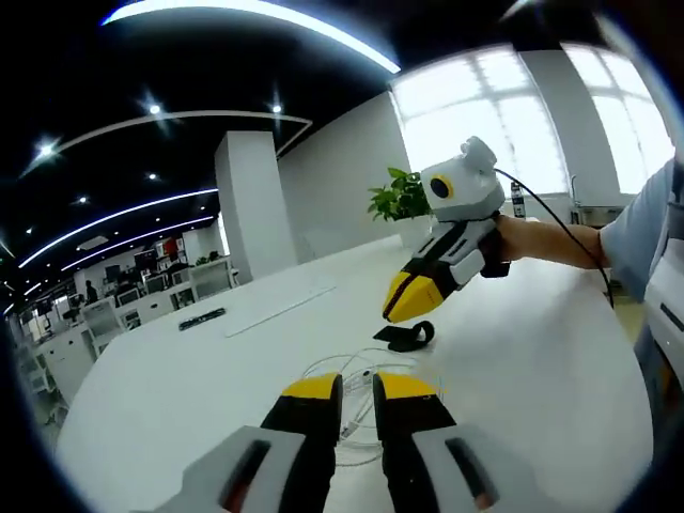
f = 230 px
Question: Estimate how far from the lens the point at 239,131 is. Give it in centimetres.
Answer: 243.9 cm.

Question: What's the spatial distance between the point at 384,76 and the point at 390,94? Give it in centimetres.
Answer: I'd say 26.1 cm.

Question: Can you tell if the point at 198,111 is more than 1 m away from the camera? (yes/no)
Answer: yes

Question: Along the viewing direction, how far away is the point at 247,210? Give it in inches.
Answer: 104.5 in from the camera.

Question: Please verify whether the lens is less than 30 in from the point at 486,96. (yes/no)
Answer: no

